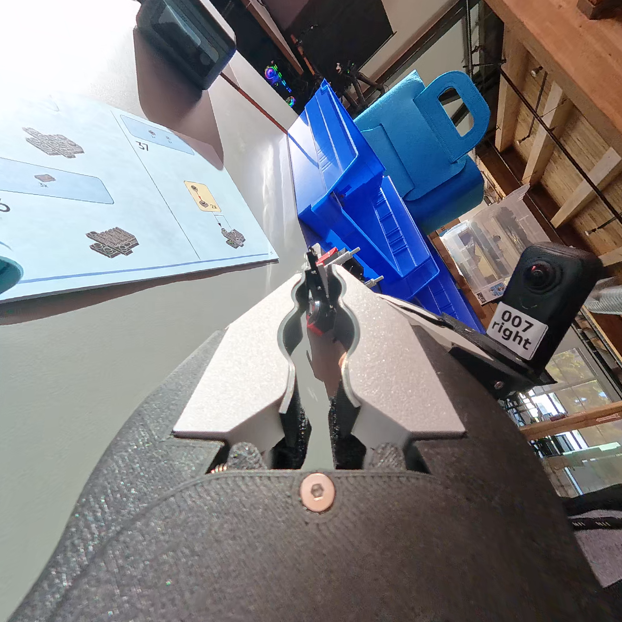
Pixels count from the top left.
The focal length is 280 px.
[INFO] distance camera to the point at (94,343): 12 cm
[INFO] 3D dist the point at (172,263) to the point at (344,43): 482 cm
[INFO] depth at the point at (344,43): 351 cm
[INFO] deeper of the point at (313,533) and the point at (333,123): the point at (333,123)
